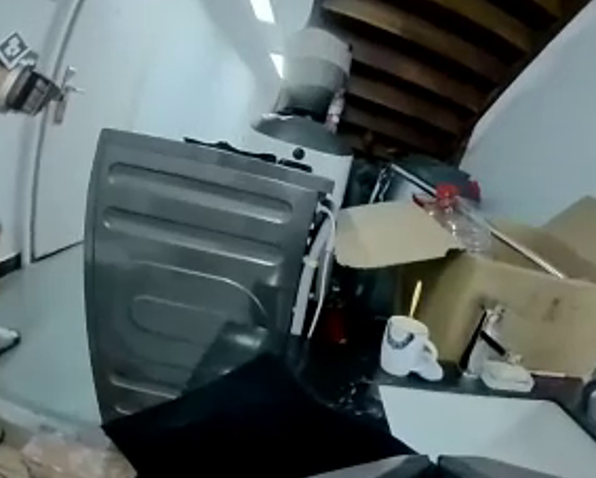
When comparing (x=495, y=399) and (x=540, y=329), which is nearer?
(x=495, y=399)

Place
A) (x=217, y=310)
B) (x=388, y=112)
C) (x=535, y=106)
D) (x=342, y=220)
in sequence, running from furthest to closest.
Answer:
1. (x=388, y=112)
2. (x=535, y=106)
3. (x=342, y=220)
4. (x=217, y=310)

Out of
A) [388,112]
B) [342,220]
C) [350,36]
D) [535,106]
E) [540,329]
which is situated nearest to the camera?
[540,329]

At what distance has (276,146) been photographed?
150.6cm

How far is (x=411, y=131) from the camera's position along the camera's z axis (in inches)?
95.56

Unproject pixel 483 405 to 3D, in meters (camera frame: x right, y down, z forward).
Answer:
(0.322, 0.311, 0.466)

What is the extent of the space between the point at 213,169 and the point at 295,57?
1.253 meters

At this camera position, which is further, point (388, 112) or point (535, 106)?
point (388, 112)

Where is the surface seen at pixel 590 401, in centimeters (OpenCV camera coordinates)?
(15.5, 9.0, 10.9)

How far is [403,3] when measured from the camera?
5.339 ft

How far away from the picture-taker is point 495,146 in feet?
5.996

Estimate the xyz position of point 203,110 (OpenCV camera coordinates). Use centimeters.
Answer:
(-106.1, -136.0, 363.5)

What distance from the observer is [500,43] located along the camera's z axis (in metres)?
1.510

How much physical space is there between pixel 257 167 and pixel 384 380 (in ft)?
1.599

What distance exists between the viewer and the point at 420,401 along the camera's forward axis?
18.48 inches

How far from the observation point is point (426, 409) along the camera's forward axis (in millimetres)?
445

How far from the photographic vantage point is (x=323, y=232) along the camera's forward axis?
75.4 centimetres

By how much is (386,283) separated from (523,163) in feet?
3.392

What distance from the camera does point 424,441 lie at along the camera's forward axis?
367 millimetres

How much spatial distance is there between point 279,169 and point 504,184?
5.044 feet

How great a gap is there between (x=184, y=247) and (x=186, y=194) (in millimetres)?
110

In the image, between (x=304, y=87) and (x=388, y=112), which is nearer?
(x=304, y=87)

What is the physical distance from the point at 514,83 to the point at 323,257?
1.851 m
